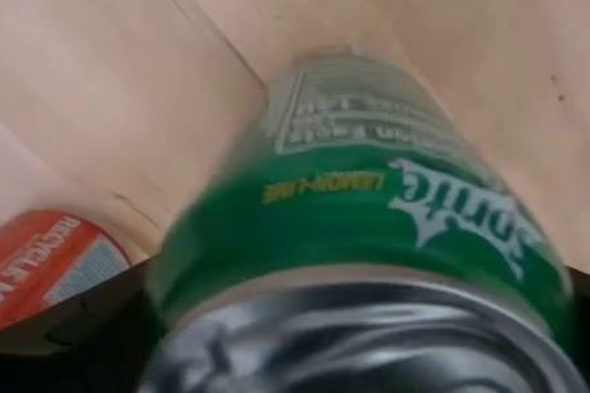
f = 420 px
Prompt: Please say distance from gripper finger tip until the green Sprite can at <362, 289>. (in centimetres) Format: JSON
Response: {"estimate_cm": 5.8}

